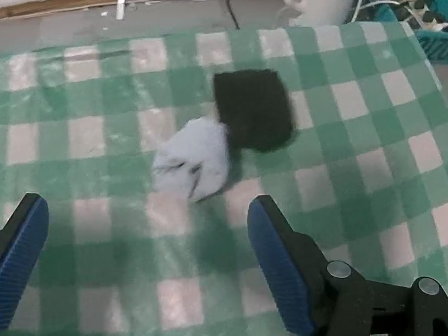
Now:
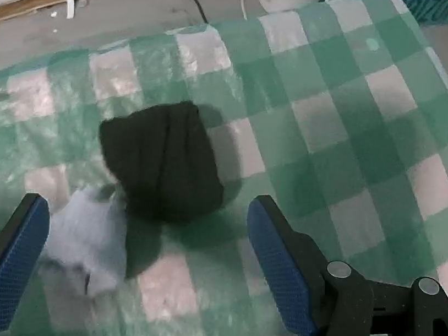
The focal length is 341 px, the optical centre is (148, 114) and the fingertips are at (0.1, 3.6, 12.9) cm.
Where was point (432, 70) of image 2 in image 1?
[429, 76]
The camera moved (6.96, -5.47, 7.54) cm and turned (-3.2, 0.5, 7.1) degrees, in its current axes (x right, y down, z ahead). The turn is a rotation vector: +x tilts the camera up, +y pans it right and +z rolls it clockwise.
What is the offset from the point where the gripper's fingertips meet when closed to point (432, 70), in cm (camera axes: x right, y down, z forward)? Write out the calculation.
Match in image 1: (429, 76)
Lens distortion: too large to triangulate
Estimated depth ≈ 18.2 cm
Right of the camera ≈ 20.7 cm
Down from the camera ≈ -3.2 cm
Offset = (right, down, depth) − fingertips = (20.7, -3.2, 18.2) − (0.1, 3.6, 12.9) = (20.6, -6.8, 5.3) cm
Is that point where the fingertips would close? no
